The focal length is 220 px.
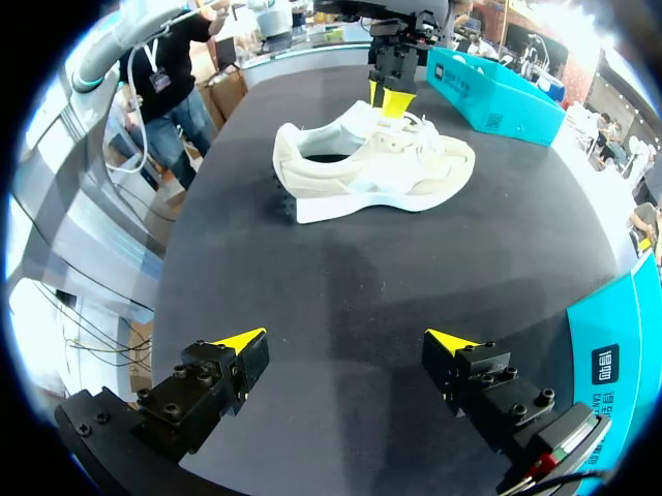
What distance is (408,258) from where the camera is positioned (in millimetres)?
255

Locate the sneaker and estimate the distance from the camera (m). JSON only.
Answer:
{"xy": [372, 171], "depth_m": 0.228}

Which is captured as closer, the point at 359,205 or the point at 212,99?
the point at 359,205

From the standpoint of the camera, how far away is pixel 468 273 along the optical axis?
240mm

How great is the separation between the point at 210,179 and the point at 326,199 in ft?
0.951

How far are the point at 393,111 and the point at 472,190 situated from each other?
197mm

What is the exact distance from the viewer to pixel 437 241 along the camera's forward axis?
26.2cm

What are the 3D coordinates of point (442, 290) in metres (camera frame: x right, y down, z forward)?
(0.112, 0.043, 0.234)

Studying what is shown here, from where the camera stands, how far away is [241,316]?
0.780 feet

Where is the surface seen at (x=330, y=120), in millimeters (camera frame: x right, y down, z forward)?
(-34, -294, 412)

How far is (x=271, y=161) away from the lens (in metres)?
0.361

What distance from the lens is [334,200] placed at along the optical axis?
26.0 cm

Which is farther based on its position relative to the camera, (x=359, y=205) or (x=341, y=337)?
(x=359, y=205)

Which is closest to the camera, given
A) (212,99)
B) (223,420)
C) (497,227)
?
(223,420)

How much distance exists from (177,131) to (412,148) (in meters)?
1.236

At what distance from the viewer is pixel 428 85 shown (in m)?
0.511

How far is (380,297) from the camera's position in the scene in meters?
0.238

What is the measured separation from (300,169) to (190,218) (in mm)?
259
